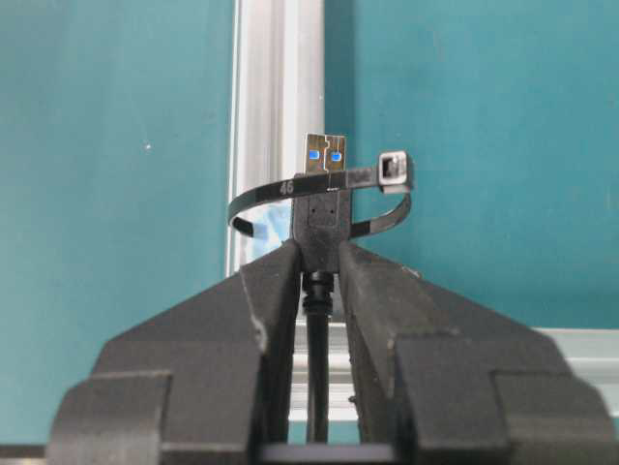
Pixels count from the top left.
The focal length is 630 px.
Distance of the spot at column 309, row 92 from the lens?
22.3 centimetres

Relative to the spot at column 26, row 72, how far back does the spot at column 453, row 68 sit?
4.1 centimetres

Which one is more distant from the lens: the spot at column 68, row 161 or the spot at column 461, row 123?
The spot at column 461, row 123

